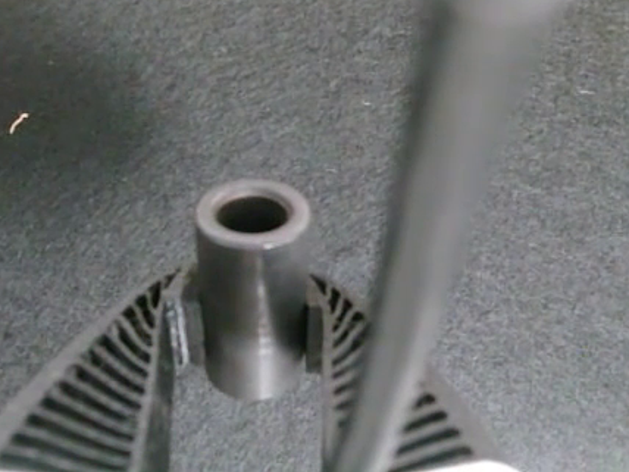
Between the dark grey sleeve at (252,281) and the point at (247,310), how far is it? approx. 7 millimetres
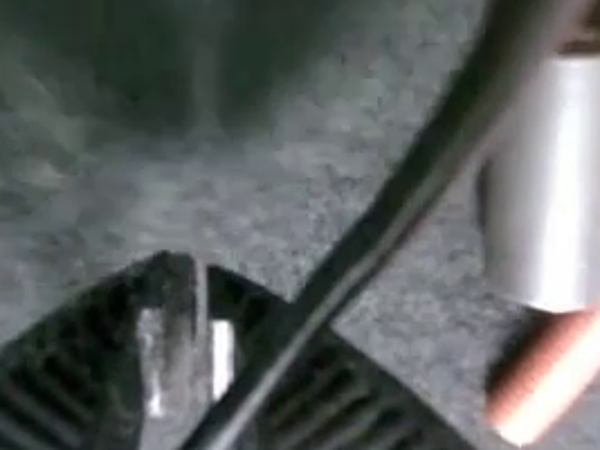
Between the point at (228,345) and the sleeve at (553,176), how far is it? approx. 46 millimetres
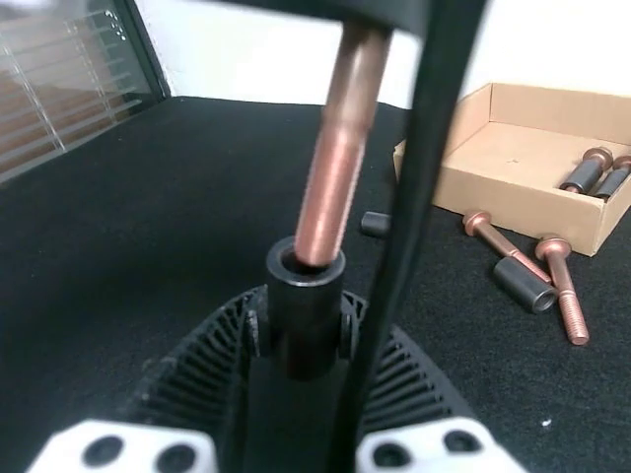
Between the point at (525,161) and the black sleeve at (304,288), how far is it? approx. 302 millimetres
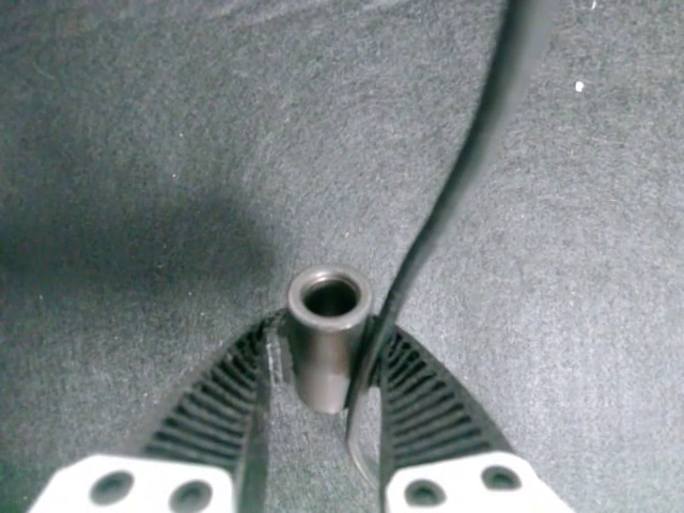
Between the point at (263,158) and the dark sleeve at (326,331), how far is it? approx. 82 millimetres
